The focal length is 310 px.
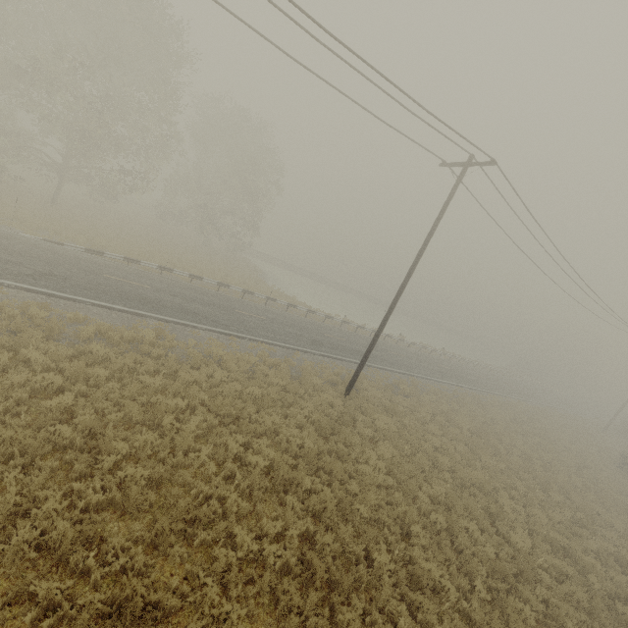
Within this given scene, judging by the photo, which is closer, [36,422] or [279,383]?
[36,422]

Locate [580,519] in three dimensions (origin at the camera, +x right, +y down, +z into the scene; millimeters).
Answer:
(11673, 9007, 13758)

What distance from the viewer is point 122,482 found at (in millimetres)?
6520

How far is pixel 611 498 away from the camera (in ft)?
58.1

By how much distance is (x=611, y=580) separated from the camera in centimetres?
1100

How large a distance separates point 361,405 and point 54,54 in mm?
25684

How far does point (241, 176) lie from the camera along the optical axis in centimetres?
3428

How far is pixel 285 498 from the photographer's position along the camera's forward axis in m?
8.30

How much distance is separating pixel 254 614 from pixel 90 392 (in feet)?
22.5

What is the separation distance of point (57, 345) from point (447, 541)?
43.8 ft

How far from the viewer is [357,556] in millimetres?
7664

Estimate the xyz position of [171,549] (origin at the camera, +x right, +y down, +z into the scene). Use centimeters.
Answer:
(-267, 441, 587)

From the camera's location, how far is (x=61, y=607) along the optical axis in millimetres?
4672

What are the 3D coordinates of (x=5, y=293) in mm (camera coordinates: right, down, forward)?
(-11333, -739, 11531)

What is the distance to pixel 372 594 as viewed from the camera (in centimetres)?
708

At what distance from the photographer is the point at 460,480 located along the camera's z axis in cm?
1301

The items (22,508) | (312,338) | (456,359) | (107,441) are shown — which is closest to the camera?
(22,508)

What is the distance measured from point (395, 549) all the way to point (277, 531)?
335cm

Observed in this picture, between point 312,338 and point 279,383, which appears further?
point 312,338

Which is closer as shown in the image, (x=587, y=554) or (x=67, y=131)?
(x=587, y=554)

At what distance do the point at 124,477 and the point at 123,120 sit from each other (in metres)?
27.0

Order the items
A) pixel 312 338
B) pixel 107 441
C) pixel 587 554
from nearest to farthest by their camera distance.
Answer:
pixel 107 441, pixel 587 554, pixel 312 338
